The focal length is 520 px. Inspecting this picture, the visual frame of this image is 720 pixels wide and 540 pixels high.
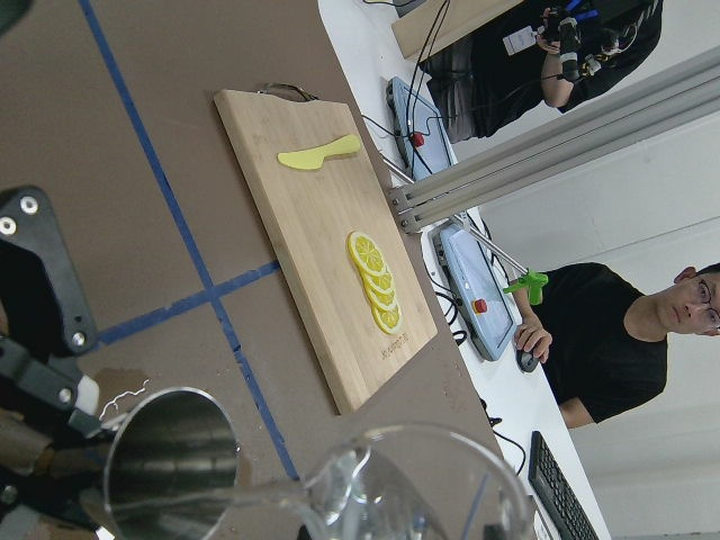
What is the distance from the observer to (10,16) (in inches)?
7.53

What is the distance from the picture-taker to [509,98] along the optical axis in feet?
5.306

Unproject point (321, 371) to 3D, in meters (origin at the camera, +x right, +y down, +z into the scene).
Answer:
(-0.039, 0.100, 0.501)

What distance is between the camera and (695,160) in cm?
217.8

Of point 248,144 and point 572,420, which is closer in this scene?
point 248,144

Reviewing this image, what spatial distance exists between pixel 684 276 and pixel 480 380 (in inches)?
32.48

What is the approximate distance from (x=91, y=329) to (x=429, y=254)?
2.926 feet

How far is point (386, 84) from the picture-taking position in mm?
1146

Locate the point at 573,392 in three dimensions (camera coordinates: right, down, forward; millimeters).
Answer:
(638, 373, 1566)

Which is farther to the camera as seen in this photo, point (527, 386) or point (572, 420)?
point (572, 420)

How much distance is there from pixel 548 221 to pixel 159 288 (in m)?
2.380

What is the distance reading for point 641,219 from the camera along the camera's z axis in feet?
7.632

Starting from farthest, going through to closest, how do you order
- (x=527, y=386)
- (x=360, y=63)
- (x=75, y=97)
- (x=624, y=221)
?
(x=624, y=221), (x=527, y=386), (x=360, y=63), (x=75, y=97)

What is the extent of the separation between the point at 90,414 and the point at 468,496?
548 mm

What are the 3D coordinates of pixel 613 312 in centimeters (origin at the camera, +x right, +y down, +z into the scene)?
(74.4, 13.0, 153.4)

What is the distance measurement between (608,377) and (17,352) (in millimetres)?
1609

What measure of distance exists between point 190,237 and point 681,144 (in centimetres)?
236.2

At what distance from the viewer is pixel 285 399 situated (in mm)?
452

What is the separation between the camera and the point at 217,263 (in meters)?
0.436

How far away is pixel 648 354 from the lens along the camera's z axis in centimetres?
151.0

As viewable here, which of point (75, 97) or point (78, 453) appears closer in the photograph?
point (78, 453)

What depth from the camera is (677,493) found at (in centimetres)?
214.3

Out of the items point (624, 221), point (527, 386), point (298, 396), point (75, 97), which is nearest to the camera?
point (75, 97)
